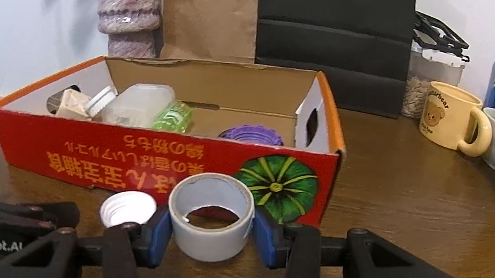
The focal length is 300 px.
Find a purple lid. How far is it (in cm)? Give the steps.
Position in the image: (247, 132)
Edges: (226, 130), (280, 137)
Size in the image = √((280 - 226)² + (137 - 130)²) = 54 px
Actual size ≈ 5.6 cm
Distance = focal length · actual size / size in the image = 300 · 5.6 / 54 = 31.1 cm
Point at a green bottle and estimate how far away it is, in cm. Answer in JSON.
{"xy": [175, 119], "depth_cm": 31.4}
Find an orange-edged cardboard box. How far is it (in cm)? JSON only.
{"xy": [292, 178], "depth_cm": 18.6}
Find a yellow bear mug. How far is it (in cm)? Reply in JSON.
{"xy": [451, 119], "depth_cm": 31.8}
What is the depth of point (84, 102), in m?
0.34
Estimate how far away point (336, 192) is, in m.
0.26
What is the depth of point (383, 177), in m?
0.27
